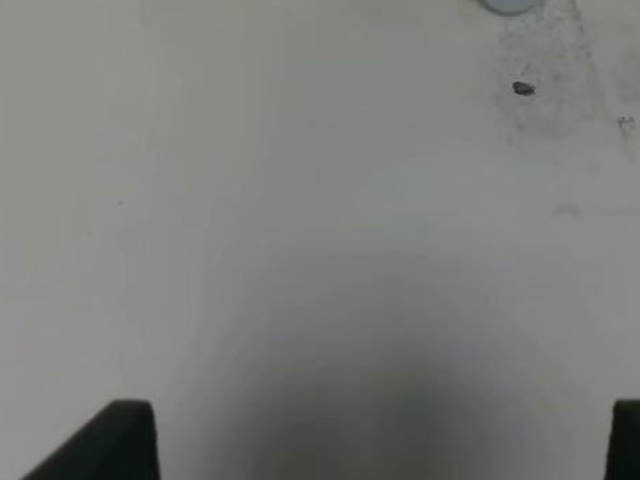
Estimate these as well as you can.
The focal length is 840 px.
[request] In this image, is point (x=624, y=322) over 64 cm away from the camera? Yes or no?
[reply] No
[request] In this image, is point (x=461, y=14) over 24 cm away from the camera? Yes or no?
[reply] Yes
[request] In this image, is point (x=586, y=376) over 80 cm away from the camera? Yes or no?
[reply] No
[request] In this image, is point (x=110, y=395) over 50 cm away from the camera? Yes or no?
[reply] No
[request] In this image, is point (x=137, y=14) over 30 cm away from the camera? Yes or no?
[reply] Yes
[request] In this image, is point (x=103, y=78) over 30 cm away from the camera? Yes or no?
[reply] Yes
